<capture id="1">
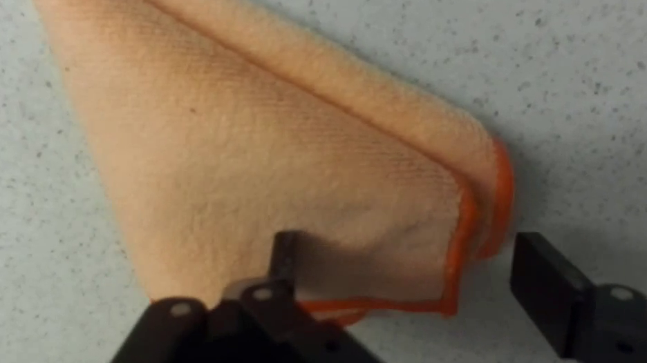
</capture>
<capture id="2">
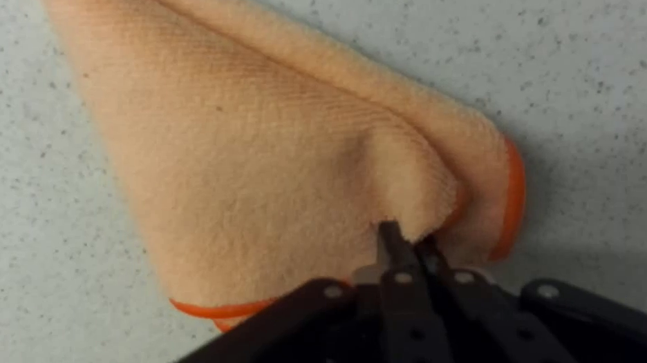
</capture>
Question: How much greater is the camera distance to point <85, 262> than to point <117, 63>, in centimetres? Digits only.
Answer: 4.6

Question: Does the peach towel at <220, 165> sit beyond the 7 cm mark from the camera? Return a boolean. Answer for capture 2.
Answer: true

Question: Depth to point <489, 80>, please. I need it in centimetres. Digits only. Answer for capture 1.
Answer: 17.7

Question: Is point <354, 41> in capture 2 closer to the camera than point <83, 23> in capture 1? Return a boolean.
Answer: false

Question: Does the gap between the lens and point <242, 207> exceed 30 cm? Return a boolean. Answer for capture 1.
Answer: false

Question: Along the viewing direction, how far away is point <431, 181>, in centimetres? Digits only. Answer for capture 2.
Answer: 16.9

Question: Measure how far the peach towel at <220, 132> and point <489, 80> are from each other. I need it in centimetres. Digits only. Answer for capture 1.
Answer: 9.3

